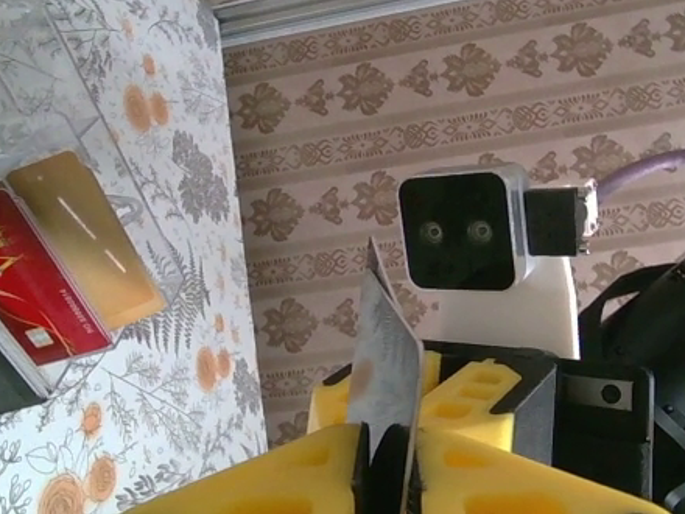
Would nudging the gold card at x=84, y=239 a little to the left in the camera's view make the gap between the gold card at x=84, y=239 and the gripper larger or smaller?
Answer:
larger
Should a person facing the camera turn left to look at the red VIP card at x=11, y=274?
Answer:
no
